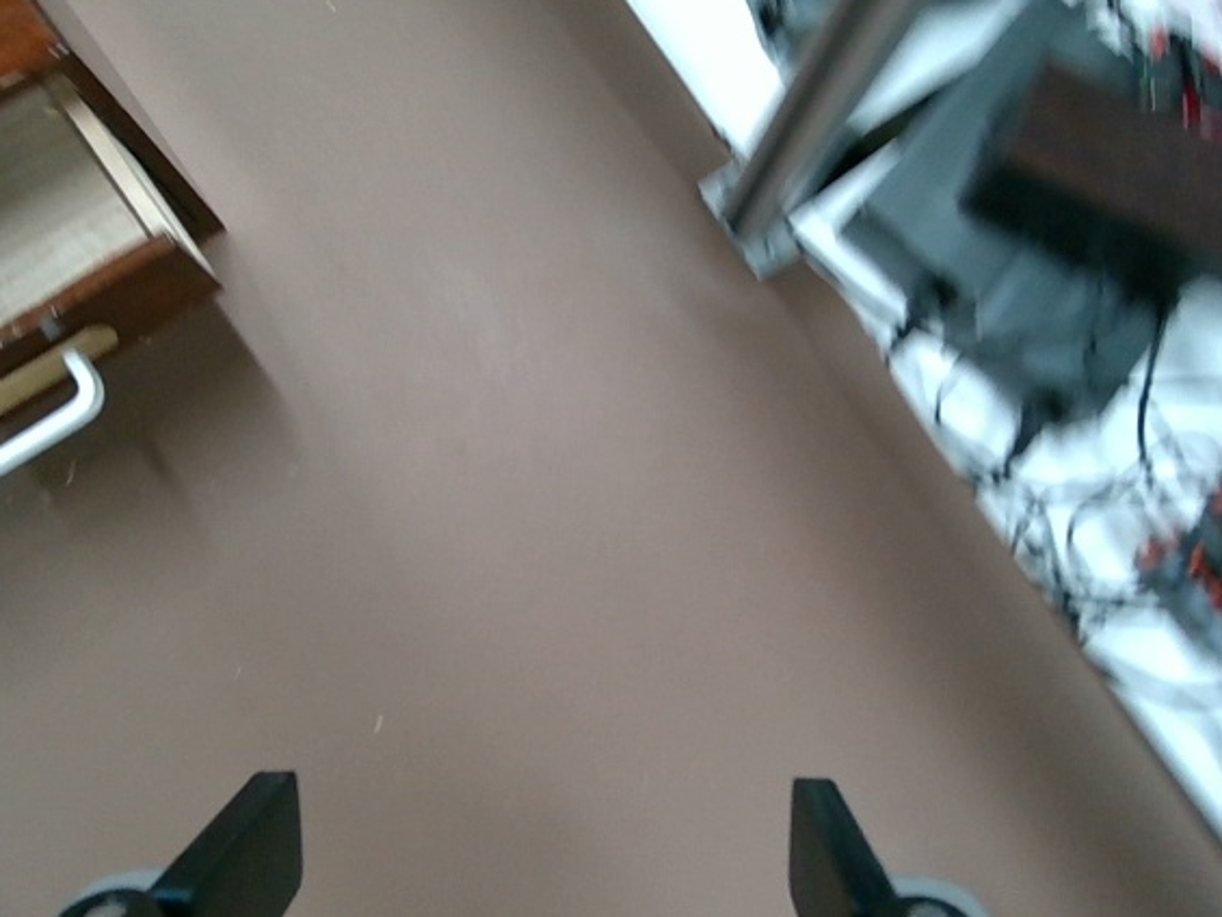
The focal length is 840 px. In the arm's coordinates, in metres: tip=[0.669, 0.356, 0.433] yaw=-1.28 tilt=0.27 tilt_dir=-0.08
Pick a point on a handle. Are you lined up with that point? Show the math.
Handle: at (63, 362)
Spot straight below the gripper: (529, 659)
Offset right in the picture ≈ -0.241 m
Offset up in the picture ≈ 0.166 m
Picture right, in the arm's axes = (cos(yaw), sin(yaw)) = (cos(-1.28), sin(-1.28)) = (0.287, -0.958)
Picture up, in the arm's axes = (-sin(yaw), cos(yaw)) = (0.958, 0.287)
Move = offset right × picture right + offset up × picture up = -0.241 × (0.287, -0.958) + 0.166 × (0.958, 0.287) = (0.090, 0.279) m
Goal = tip + move = (0.669, 0.356) + (0.090, 0.279) = (0.759, 0.635) m
Distance to move = √(0.090² + 0.279²) = 0.293 m
Lined up (within 0.02 m)? 0.293 ≥ 0.02, so no
